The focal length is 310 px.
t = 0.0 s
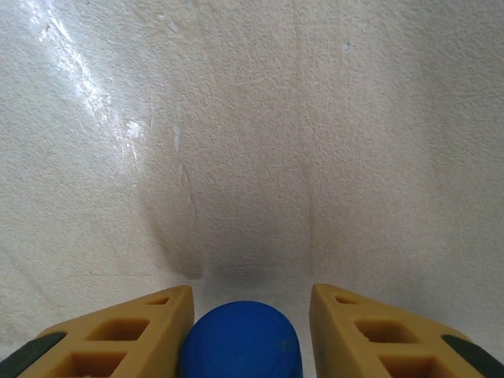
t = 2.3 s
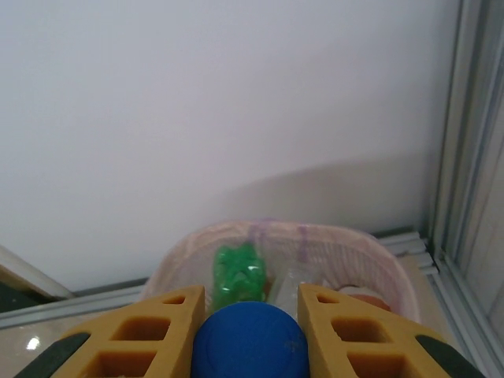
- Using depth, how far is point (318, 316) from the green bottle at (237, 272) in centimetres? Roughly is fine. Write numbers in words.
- Twenty-six centimetres.
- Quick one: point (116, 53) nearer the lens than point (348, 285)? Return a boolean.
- False
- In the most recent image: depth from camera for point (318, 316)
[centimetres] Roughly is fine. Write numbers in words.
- Seven centimetres.
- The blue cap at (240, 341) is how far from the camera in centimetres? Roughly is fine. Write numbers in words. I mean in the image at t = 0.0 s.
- Seven centimetres.
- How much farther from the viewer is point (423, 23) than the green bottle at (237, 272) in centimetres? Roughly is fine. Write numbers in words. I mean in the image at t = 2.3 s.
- Five centimetres.
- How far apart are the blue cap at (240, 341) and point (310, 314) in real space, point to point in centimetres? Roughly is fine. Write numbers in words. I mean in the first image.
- Three centimetres.
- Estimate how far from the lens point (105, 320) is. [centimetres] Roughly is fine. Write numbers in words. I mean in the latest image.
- Seven centimetres.
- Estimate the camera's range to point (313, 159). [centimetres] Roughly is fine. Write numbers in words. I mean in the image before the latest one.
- Eight centimetres.
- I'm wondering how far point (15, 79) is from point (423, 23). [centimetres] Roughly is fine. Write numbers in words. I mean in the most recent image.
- Fifty-four centimetres.
